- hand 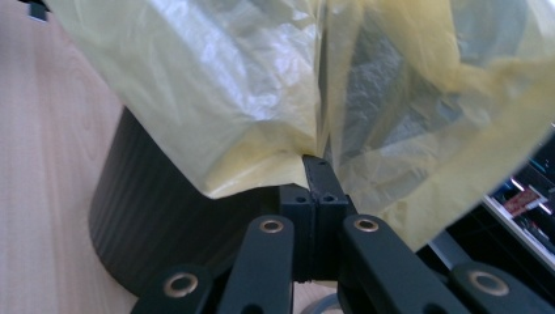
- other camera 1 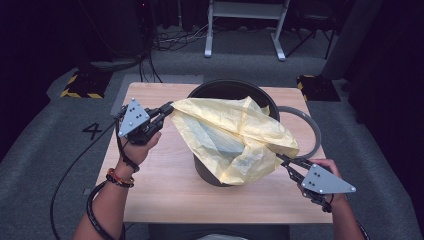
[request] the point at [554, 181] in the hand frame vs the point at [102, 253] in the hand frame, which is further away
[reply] The point at [554, 181] in the hand frame.
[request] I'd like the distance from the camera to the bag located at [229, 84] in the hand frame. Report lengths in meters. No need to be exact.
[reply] 0.10 metres.
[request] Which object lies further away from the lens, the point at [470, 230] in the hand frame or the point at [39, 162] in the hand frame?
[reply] The point at [470, 230] in the hand frame.
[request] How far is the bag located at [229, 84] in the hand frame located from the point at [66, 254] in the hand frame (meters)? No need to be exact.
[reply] 0.23 metres.
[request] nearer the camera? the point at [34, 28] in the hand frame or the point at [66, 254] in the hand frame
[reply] The point at [66, 254] in the hand frame.
